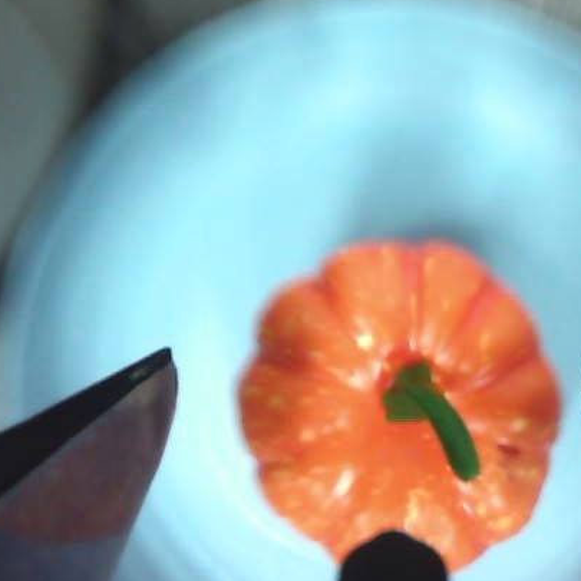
> Work out how far the gripper fingertips are from the blue plate at (386, 114). Reply in plain English.
approx 0.094 meters
> Work out how far the gripper fingertips are from the orange-red pumpkin at (400, 422). Reply in plain English.
approx 0.015 meters
